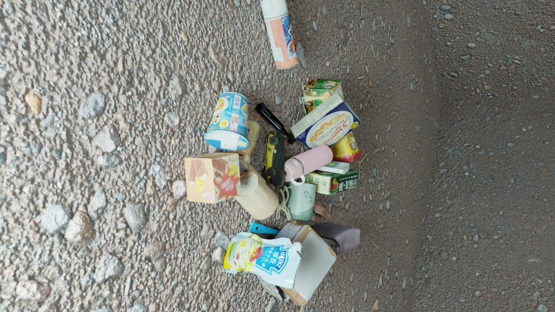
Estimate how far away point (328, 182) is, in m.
1.297
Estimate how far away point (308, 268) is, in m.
0.988
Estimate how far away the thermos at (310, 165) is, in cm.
120.0
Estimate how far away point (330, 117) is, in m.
1.228
